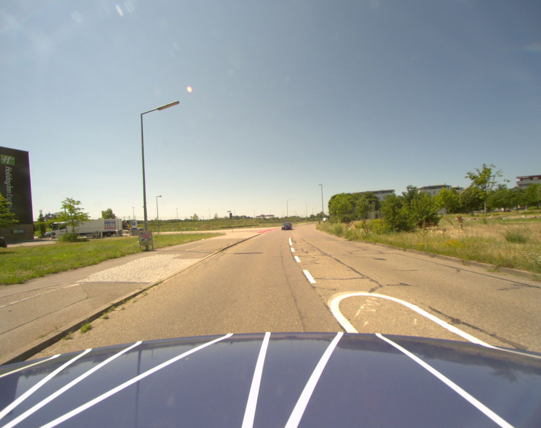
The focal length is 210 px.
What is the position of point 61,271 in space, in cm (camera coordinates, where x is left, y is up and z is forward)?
(732, -203, 735)

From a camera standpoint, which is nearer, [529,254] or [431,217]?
[529,254]

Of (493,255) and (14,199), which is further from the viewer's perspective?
(14,199)

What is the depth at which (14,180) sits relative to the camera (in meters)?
37.4

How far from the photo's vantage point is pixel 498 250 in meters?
7.80

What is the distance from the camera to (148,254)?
1187cm

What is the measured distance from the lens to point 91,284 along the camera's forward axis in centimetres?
600

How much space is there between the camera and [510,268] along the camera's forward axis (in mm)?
5870

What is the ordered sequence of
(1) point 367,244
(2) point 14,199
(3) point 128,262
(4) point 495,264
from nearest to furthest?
(4) point 495,264
(3) point 128,262
(1) point 367,244
(2) point 14,199

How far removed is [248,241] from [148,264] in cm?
1010

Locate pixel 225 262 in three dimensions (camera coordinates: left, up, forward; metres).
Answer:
(1.95, -2.11, 9.21)

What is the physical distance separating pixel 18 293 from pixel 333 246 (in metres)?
13.3

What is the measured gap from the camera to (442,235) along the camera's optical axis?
13.2m

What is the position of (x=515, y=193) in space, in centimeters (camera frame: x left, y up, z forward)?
(-6557, 543, 5845)

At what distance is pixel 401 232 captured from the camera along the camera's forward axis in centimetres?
1471

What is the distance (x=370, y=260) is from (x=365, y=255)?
1.29 m

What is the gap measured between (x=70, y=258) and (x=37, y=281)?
5.25 meters

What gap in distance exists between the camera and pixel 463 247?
8808 mm

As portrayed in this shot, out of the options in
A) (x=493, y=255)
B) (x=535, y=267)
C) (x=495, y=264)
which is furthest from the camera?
(x=493, y=255)

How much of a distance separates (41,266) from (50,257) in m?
3.57

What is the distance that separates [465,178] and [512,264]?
19.7m

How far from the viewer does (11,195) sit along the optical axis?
36.9 metres

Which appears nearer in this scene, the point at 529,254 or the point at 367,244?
the point at 529,254
